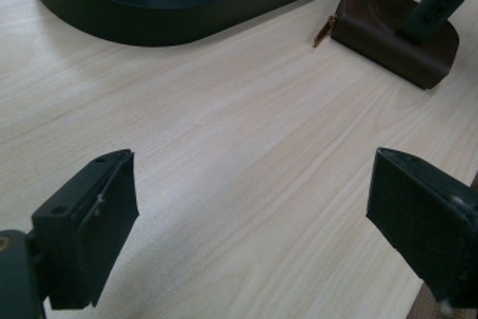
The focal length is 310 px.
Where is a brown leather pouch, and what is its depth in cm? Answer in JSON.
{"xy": [373, 9], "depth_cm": 26.6}
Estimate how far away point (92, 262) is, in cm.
7.1
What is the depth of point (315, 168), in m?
0.19
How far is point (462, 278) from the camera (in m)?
0.07
